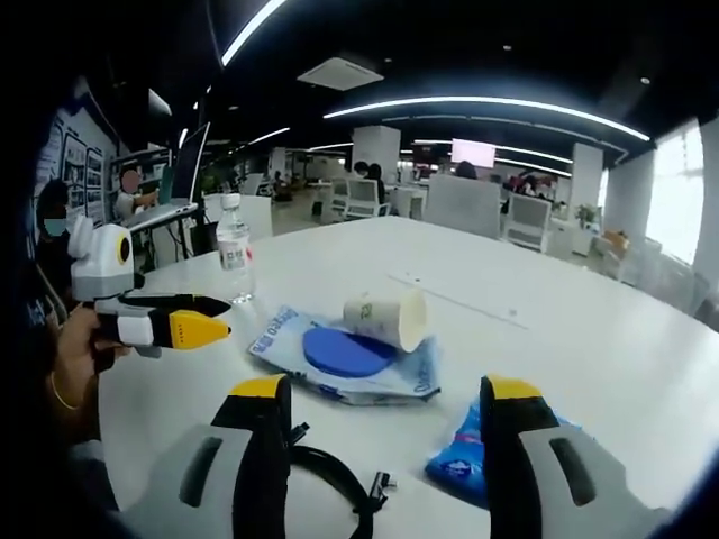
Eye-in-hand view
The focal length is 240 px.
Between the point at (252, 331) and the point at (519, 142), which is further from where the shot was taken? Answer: the point at (519, 142)
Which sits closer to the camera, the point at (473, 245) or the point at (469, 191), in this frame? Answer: the point at (473, 245)
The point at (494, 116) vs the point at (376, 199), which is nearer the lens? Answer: the point at (376, 199)
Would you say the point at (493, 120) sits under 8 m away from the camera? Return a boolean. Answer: true
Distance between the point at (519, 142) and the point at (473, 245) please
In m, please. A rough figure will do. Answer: 5.1 m
